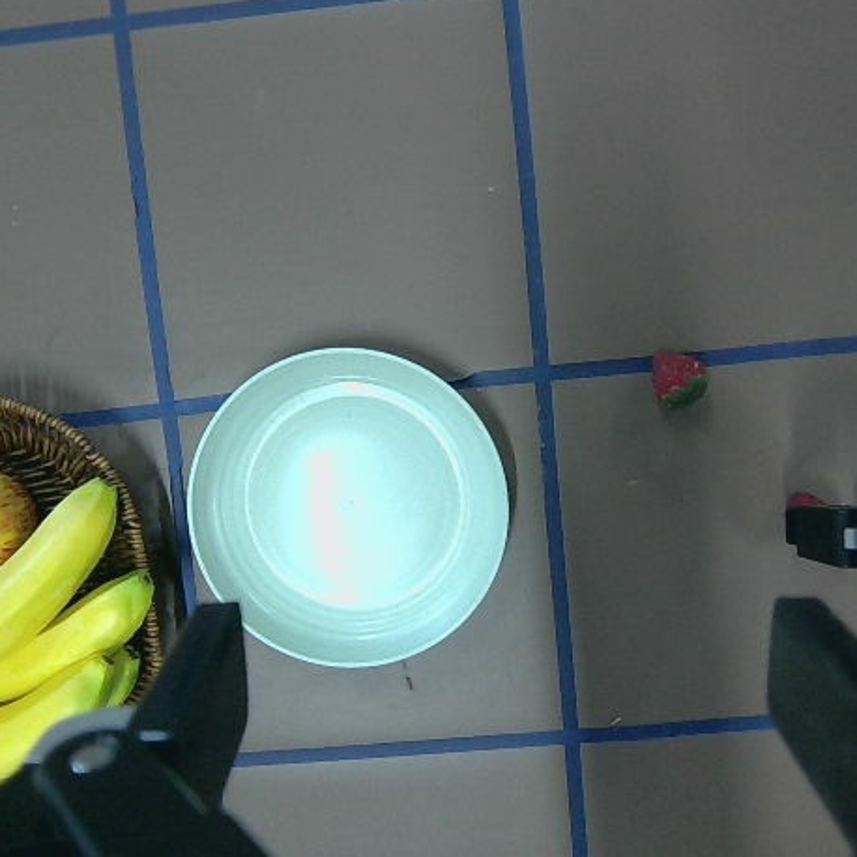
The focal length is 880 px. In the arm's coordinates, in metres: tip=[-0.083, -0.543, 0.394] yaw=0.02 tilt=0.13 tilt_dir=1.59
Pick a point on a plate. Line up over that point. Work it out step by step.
Plate: pixel (347, 483)
Spot straight below the gripper: (478, 423)
Error right in the picture ≈ -0.083 m
Error up in the picture ≈ -0.038 m
Picture right, in the arm's axes = (cos(yaw), sin(yaw)) = (cos(0.02), sin(0.02)) = (1.000, 0.020)
Picture up, in the arm's axes = (-sin(yaw), cos(yaw)) = (-0.020, 1.000)
Move = error right · picture right + error up · picture up = -0.083 · (1.000, 0.020) + (-0.038) · (-0.020, 1.000) = (-0.082, -0.040) m
New position = tip + move = (-0.083, -0.543) + (-0.082, -0.040) = (-0.165, -0.583) m
Length of the move = √((-0.082)² + (-0.040)²) = 0.091 m
Lined up before the move (within 0.02 m)? 0.091 ≥ 0.02, so no
